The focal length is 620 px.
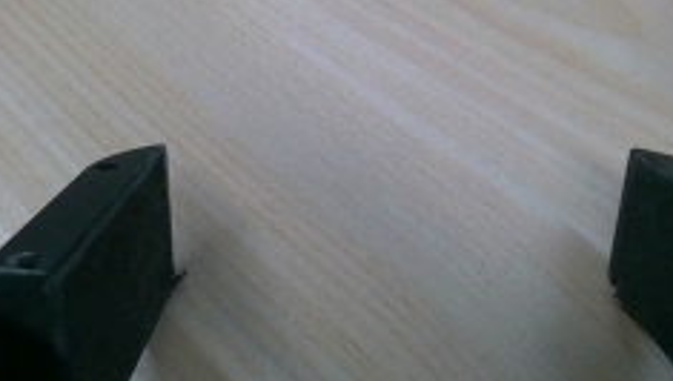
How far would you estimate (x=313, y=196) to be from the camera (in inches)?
4.32

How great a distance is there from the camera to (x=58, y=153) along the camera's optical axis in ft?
0.371

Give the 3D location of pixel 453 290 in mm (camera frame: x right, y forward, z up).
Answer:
(19, 103, -16)

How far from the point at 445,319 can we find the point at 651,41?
0.243 feet

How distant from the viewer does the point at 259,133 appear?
0.378ft

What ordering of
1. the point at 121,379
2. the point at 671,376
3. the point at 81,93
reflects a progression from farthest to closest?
the point at 81,93, the point at 671,376, the point at 121,379

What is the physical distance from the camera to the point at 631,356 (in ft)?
0.322

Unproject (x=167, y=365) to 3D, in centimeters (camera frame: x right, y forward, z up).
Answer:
(-2.6, 9.7, -2.6)

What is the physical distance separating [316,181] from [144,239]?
0.130 feet

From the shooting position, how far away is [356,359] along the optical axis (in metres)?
0.098

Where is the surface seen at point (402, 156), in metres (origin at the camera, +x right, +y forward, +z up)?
(0.012, 0.113, 0.006)

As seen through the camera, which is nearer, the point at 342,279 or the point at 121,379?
the point at 121,379

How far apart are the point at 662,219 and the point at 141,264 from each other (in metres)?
0.064

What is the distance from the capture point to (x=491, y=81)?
12.1 cm

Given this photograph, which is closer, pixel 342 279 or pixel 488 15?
pixel 342 279

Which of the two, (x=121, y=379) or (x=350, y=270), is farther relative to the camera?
(x=350, y=270)

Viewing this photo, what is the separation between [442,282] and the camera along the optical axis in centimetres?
10.3

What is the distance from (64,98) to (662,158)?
103 mm

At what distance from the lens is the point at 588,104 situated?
118 millimetres

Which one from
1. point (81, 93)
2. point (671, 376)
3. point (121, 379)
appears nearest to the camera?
point (121, 379)

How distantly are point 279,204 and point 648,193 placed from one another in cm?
5.8

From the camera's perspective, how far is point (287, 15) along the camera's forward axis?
5.03 inches
